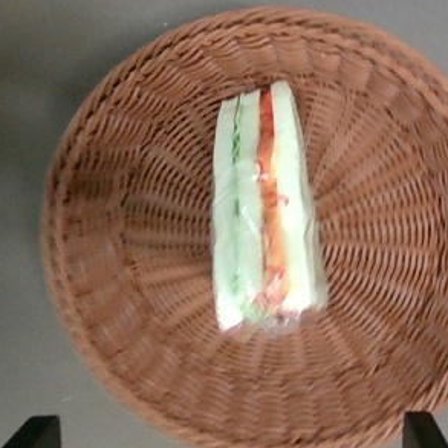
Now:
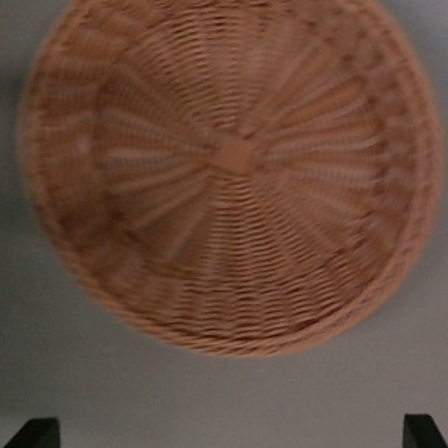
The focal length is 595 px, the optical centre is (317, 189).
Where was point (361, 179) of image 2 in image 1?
[403, 298]
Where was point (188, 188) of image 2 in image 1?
hidden
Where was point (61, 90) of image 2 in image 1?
[118, 119]
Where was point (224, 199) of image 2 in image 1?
hidden
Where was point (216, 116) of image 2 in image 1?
hidden
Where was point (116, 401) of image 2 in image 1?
out of view
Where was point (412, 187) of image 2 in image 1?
out of view
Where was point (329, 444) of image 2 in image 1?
out of view
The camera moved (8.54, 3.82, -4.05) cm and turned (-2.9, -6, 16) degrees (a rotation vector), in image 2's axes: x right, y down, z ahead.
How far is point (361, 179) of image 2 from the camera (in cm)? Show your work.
Same point in image 1: (403, 298)
Lens distortion: small
Without the rotation = (403, 298) rotated by (2.9, 6, -16) degrees = (489, 233)
Shift in x = 489 − 361 = 128 px
Pixels from centre = 489 − 317 = 172 px
Depth = (focal length × move right − pixels from centre × move ahead) ÷ shift = (595 × 8.54 − 172 × (-4.05)) ÷ 128 = (5081.3 − (-696.6)) ÷ 128 = 5777.9 ÷ 128 = 45.1 cm
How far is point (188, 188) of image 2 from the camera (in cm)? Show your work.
Same point in image 1: hidden, so can't triangulate
Depth ≈ 45.9 cm
